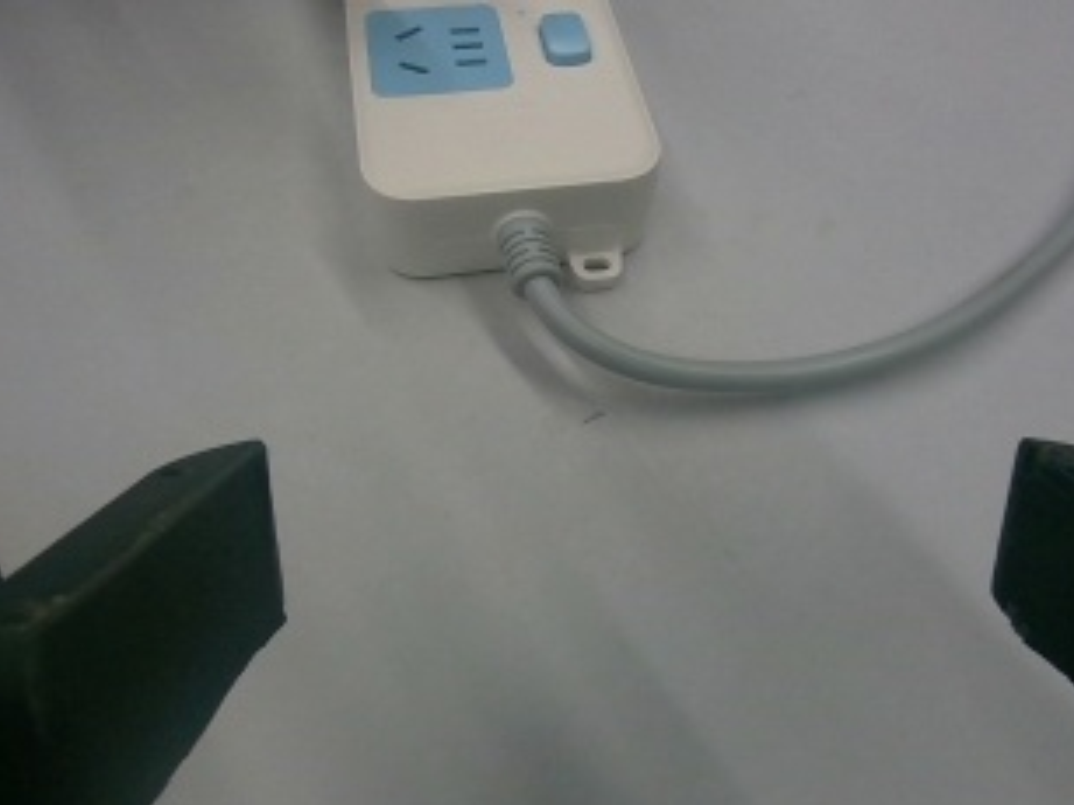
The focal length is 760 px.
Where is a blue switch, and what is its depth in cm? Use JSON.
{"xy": [571, 50], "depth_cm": 18.8}
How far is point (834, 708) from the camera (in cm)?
14.1
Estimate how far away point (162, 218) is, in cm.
19.1
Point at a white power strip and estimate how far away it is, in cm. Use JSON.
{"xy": [502, 110], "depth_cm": 17.7}
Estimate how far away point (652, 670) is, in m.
0.143
